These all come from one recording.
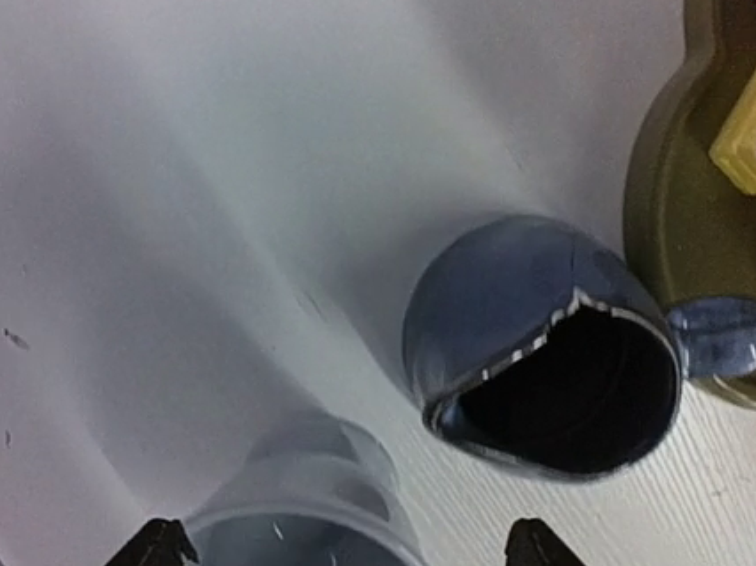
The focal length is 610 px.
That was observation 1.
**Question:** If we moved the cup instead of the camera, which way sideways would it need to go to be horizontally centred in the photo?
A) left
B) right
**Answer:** A

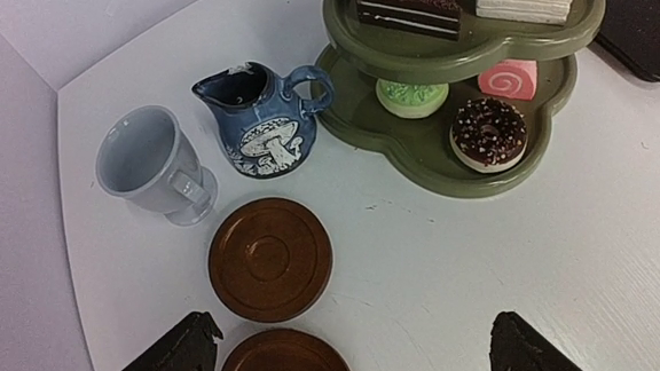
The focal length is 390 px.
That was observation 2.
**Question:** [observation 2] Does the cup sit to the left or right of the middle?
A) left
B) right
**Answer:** A

